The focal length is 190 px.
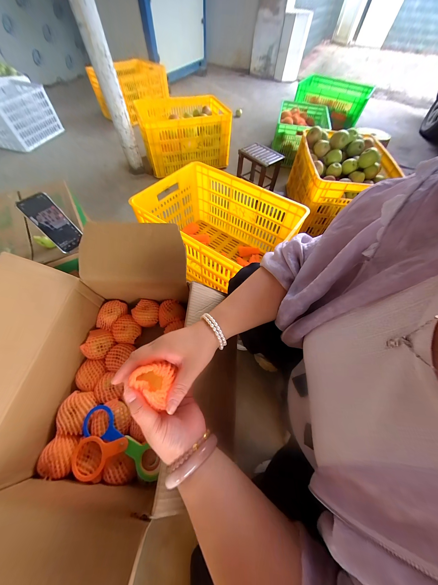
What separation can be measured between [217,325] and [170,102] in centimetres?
179.1

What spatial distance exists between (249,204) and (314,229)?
44.3 cm

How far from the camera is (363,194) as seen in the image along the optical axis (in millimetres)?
247

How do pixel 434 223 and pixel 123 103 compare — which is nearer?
pixel 434 223

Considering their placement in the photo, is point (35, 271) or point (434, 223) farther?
point (35, 271)

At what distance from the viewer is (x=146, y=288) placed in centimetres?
53.4

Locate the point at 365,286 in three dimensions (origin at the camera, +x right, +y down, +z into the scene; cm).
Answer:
(15.3, -0.7, 19.7)

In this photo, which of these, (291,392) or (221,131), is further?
(221,131)

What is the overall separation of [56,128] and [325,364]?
243.9 centimetres

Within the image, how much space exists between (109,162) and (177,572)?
83.76 inches

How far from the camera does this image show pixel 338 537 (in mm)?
151

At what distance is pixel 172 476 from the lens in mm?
221

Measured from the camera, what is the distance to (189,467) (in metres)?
0.222

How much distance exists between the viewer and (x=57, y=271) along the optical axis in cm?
47.9

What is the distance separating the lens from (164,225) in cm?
47.8

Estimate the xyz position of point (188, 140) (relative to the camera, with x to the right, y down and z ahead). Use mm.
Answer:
(-201, -993, 1228)

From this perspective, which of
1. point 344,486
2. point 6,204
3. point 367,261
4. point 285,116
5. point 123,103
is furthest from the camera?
point 285,116

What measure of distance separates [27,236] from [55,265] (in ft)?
0.563

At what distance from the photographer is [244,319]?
12.14 inches

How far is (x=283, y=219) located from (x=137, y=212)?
0.616 metres

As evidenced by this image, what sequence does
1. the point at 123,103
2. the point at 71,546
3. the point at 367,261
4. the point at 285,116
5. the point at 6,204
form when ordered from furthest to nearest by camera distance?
1. the point at 285,116
2. the point at 123,103
3. the point at 6,204
4. the point at 71,546
5. the point at 367,261

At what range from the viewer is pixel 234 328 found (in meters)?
0.304

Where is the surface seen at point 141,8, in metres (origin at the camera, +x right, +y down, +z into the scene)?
(-0.558, -2.031, 1.344)
